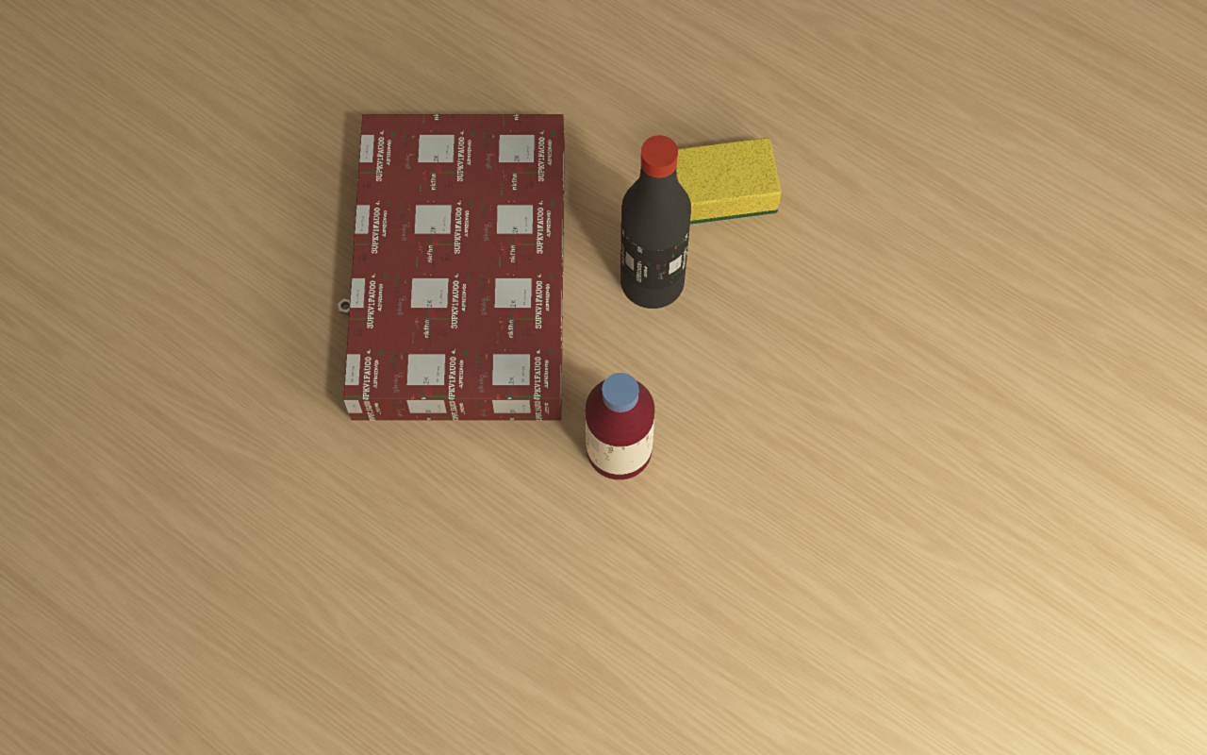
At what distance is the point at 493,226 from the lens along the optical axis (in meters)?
1.571

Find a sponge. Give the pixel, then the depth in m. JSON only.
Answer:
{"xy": [730, 179], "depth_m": 1.603}

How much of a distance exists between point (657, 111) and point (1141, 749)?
28.87 inches

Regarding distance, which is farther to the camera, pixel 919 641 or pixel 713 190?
pixel 713 190

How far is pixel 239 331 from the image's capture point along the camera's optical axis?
1.585 m

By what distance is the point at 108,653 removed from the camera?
1465 millimetres

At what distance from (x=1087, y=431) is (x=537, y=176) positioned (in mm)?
549

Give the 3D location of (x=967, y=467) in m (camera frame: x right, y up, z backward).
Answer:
(0.323, -0.080, -1.531)

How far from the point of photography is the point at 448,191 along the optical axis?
158.6cm

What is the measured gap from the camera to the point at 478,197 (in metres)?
1.583

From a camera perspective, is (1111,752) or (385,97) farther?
(385,97)

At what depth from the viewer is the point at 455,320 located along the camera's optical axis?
1533 mm

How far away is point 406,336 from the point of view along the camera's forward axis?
152.7 cm

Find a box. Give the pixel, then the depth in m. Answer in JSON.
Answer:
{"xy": [457, 268], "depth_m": 1.554}

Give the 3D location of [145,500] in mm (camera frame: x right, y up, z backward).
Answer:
(-403, -108, -1520)

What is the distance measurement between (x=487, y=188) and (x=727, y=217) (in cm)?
22.9

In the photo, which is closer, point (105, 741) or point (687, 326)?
point (105, 741)

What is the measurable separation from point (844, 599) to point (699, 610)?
12.5 centimetres

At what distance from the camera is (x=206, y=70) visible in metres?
1.698
